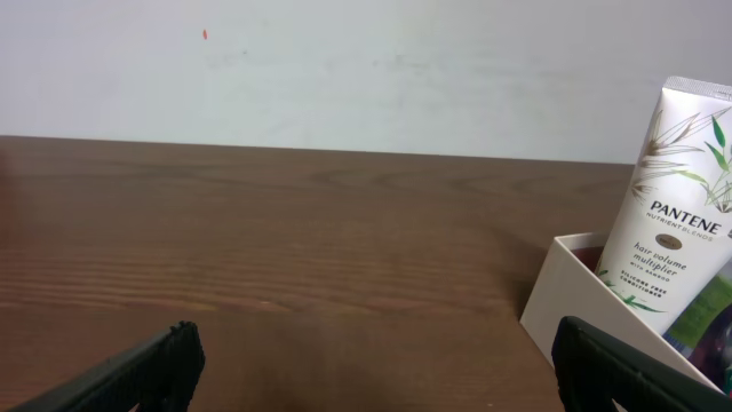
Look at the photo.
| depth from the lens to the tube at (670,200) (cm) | 21.2 |
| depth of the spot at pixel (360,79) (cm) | 55.5 |
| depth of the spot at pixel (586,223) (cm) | 46.9 |
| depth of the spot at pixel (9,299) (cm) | 30.9 |
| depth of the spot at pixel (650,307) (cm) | 23.2 |
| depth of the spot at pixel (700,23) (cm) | 52.6 |
